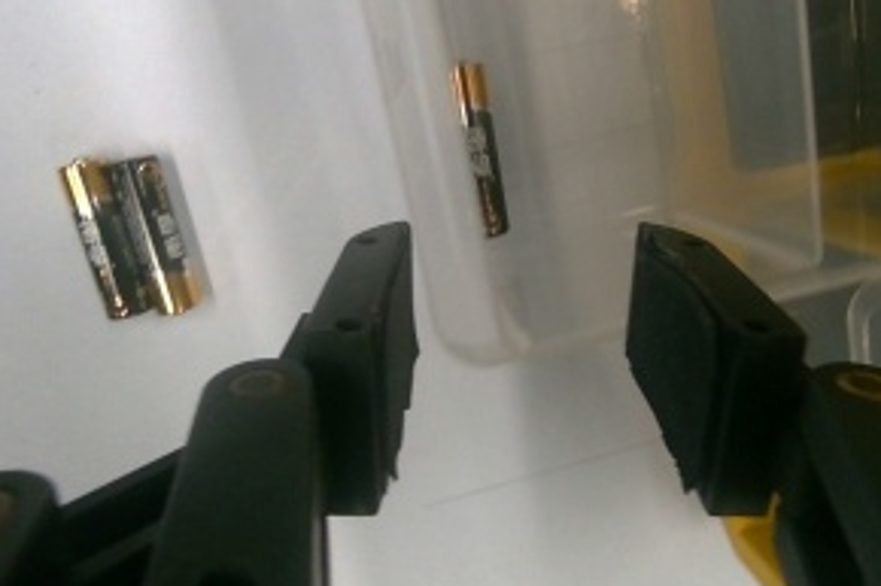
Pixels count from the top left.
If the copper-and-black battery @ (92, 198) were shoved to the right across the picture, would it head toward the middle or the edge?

the middle

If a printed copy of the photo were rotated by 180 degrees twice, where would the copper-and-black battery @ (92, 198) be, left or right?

left

